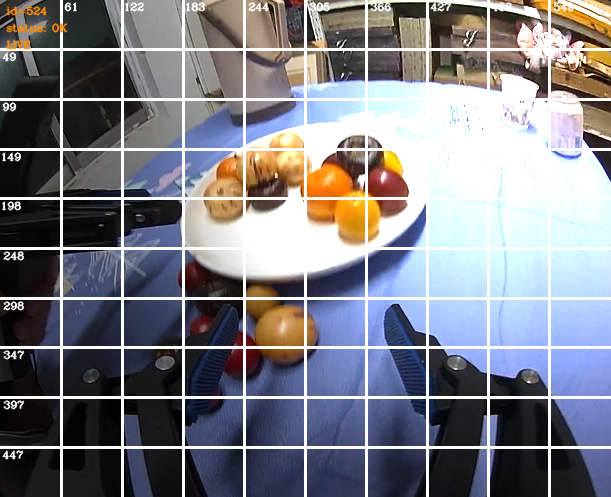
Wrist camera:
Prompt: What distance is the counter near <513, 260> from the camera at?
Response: Relative to the camera, the counter near <513, 260> sits at a depth of 17.5 cm.

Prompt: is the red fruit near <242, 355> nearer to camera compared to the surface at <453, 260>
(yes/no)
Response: Yes

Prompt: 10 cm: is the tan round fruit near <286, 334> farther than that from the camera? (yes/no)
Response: Yes

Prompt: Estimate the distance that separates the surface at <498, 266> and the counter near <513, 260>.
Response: The distance from the surface at <498, 266> to the counter near <513, 260> is 1.7 cm.

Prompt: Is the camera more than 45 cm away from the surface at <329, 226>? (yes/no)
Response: No

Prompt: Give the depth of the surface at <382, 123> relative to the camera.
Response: In this image, the depth of the surface at <382, 123> is roughly 39.8 cm.

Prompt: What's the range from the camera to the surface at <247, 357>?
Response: The camera sees the surface at <247, 357> at a depth of 15.9 cm.

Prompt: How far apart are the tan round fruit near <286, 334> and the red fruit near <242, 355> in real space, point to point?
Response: The vector from the tan round fruit near <286, 334> to the red fruit near <242, 355> has a length of 3.2 cm.

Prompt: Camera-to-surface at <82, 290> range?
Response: The estimated depth of the surface at <82, 290> from the camera is 27.7 cm.

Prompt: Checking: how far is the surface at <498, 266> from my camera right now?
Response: Along the camera's viewing axis, the surface at <498, 266> is 17.6 cm out.

